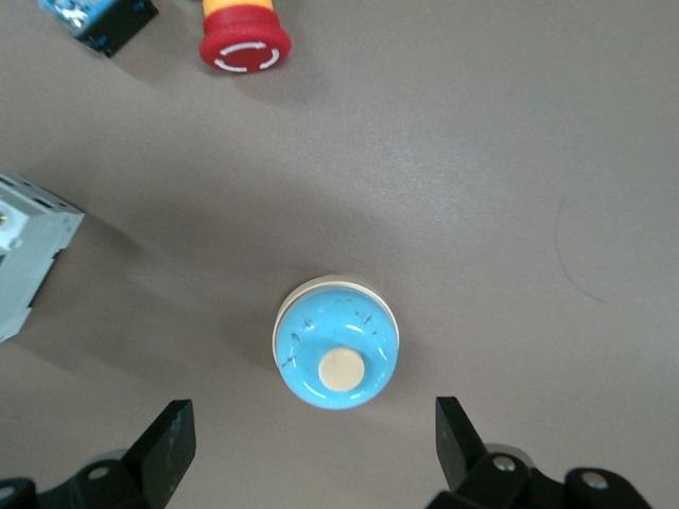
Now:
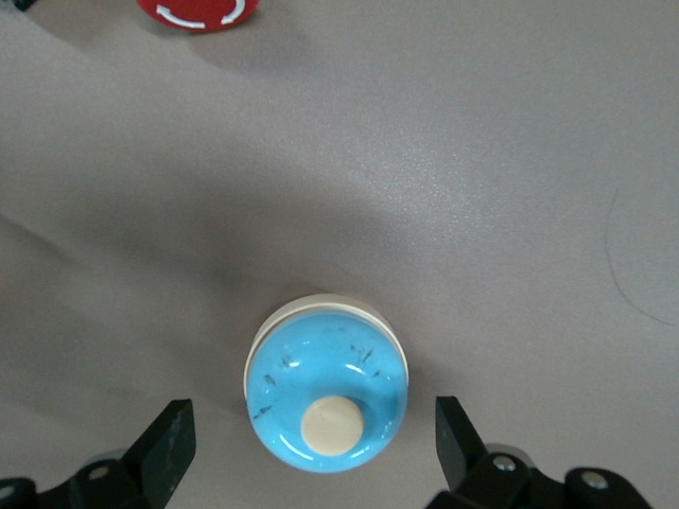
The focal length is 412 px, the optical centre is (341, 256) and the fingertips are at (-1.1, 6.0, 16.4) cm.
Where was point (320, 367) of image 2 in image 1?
[332, 327]
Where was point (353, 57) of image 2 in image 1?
[359, 92]
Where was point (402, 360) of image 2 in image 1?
[394, 323]
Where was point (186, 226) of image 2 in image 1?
[228, 221]
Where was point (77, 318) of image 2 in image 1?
[143, 292]
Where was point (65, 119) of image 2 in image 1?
[137, 138]
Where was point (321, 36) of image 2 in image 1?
[335, 76]
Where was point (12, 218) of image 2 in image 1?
[96, 214]
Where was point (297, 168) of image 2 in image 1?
[314, 177]
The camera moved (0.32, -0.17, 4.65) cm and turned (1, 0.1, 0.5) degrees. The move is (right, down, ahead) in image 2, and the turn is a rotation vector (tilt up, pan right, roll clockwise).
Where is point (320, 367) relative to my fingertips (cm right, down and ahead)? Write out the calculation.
In image 1: (332, 327)
Lens distortion: small
Without the rotation = (332, 327) rotated by (-1, -0.1, -0.5) degrees = (332, 335)
Parallax in y = 335 - 367 = -32 px
Pixels from centre = 335 - 256 = 79 px
Depth = (focal length * move down - pixels from centre * move ahead) / parallax = (412 * (-0.17) - 79 * 4.65) / (-32) = (-70.04 - 367.35) / (-32) = -437.39 / (-32) = 13.7 cm
Right of the camera = (x - centre x) * depth / focal length = (320 - 341) * 13.7 / 412 = -0.7 cm
Down from the camera = (y - centre y) * depth / focal length = (367 - 256) * 13.7 / 412 = 3.7 cm
From the fingertips = (right, down, depth) - fingertips = (-0.7, 3.7, 13.7) - (-1.1, 6.0, 16.4) = (0.4, -2.3, -2.7) cm
Between the fingers? no
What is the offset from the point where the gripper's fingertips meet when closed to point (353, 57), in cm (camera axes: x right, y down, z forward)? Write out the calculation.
In image 1: (359, 92)
Lens distortion: small
Without the rotation = (359, 92) rotated by (-1, -0.1, -0.5) degrees = (357, 100)
Parallax in y = 100 - 57 = 43 px
Pixels from centre = 100 - 256 = -156 px
Depth = (focal length * move down - pixels from centre * move ahead) / parallax = (412 * (-0.17) - (-156) * 4.65) / 43 = (-70.04 - (-725.4)) / 43 = 655.36 / 43 = 15.2 cm
Right of the camera = (x - centre x) * depth / focal length = (353 - 341) * 15.2 / 412 = 0.4 cm
Down from the camera = (y - centre y) * depth / focal length = (57 - 256) * 15.2 / 412 = -7.3 cm
From the fingertips = (right, down, depth) - fingertips = (0.4, -7.3, 15.2) - (-1.1, 6.0, 16.4) = (1.5, -13.3, -1.2) cm
Between the fingers? no
